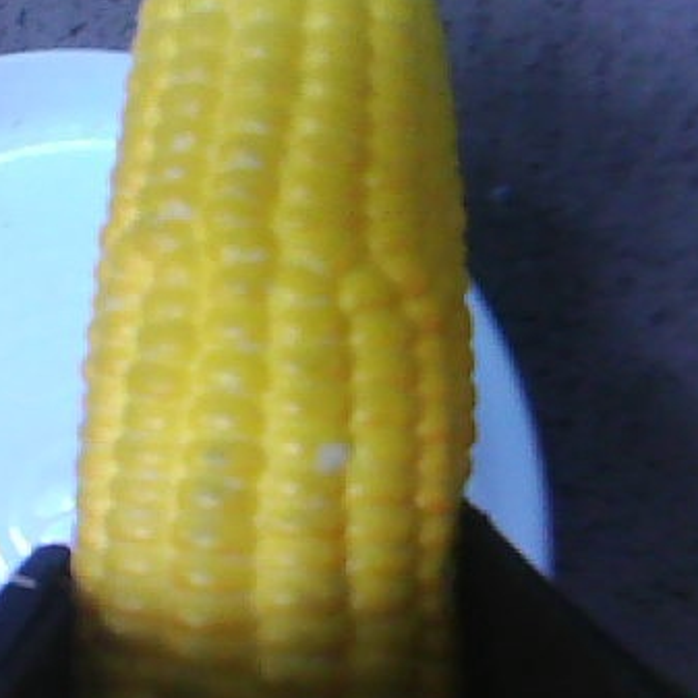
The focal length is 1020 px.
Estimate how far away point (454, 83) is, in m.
0.214
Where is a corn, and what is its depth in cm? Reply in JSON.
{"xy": [278, 427], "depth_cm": 9.5}
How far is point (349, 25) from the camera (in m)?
0.105
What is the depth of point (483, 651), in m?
0.101
